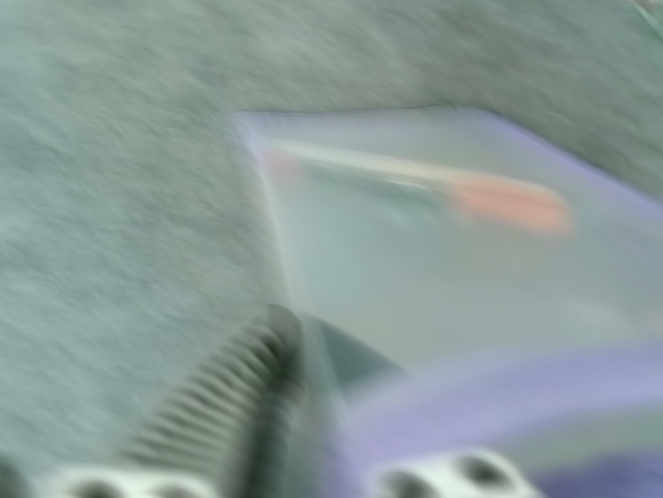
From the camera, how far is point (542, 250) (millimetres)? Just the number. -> 217
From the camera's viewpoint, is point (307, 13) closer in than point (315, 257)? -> nope
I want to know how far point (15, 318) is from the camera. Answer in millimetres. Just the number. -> 243
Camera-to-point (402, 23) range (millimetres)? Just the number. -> 256
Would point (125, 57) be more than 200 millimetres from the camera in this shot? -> yep
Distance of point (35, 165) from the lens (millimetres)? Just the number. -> 241
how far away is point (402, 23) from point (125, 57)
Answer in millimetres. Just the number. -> 146
